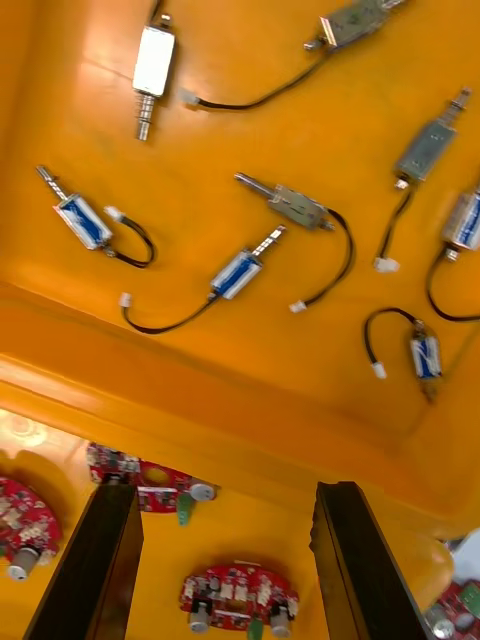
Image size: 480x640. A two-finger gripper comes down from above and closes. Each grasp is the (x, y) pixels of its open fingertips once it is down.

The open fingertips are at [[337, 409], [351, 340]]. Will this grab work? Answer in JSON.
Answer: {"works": false, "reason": "blocked"}

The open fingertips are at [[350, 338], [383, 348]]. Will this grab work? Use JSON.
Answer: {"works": true}

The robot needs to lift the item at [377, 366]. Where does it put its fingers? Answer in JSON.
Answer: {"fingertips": [[344, 337], [388, 348]]}

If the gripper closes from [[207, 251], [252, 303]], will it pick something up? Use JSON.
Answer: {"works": true}

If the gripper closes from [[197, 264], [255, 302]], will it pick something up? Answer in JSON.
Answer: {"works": true}

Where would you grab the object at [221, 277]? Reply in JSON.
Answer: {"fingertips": [[215, 247], [260, 291]]}

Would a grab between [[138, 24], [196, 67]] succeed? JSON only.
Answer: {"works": true}

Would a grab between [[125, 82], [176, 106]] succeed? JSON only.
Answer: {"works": true}

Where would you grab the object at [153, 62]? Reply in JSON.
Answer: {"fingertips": [[118, 79], [187, 102]]}

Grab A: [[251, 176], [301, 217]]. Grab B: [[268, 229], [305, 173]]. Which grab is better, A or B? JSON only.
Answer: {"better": "B", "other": "too_narrow"}

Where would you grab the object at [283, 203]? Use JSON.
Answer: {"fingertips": [[261, 226], [292, 167]]}

